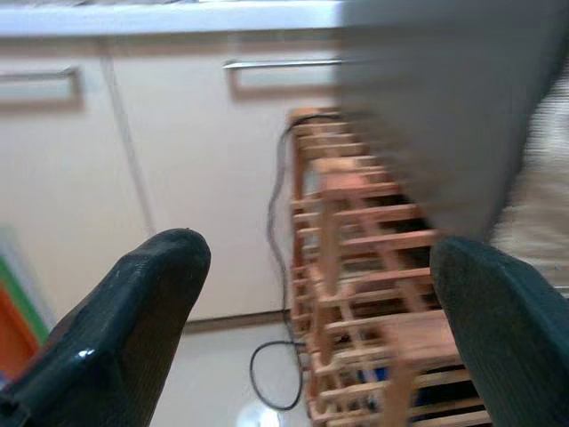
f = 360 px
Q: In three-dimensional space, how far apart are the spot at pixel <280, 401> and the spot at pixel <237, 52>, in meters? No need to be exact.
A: 0.77 m
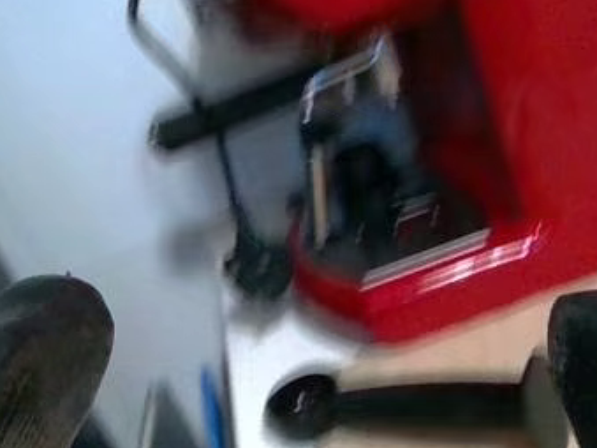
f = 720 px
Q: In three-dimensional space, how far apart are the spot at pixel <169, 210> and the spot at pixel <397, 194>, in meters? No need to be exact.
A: 0.20 m
